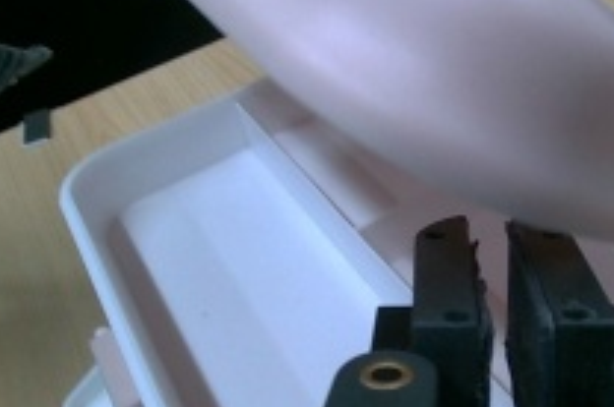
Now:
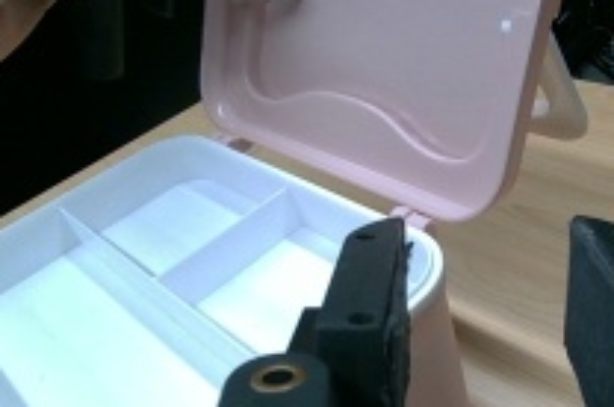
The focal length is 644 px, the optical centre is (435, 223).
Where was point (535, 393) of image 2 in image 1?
out of view
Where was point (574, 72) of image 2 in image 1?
out of view
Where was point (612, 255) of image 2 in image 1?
on the gripper
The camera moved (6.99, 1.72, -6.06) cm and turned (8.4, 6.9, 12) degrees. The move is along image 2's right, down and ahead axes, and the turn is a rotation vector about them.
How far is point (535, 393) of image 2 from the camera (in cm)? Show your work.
Same point in image 1: out of view, so can't triangulate
Depth ≈ 34.2 cm
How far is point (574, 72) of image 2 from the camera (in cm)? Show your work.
Same point in image 1: out of view, so can't triangulate
Depth ≈ 192.3 cm
